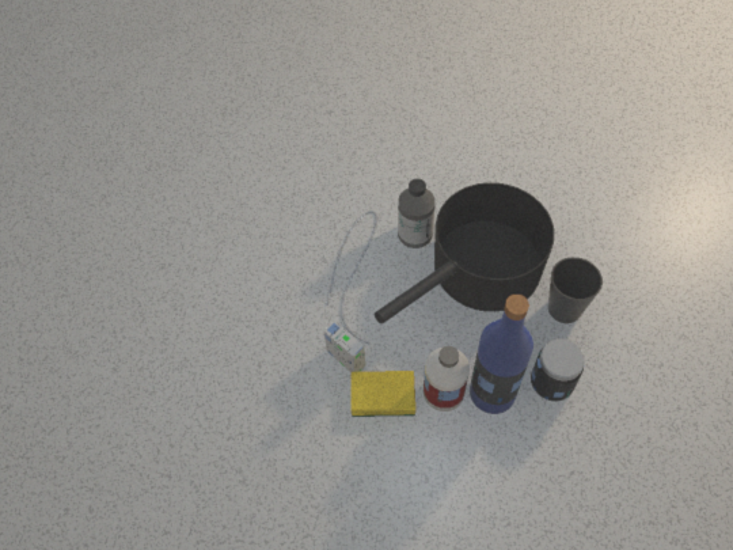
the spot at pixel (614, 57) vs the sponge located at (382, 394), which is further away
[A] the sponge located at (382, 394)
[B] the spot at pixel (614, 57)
[B] the spot at pixel (614, 57)

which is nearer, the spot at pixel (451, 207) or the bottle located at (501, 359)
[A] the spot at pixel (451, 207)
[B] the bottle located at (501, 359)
[B] the bottle located at (501, 359)

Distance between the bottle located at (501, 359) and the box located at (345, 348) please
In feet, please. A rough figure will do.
1 foot

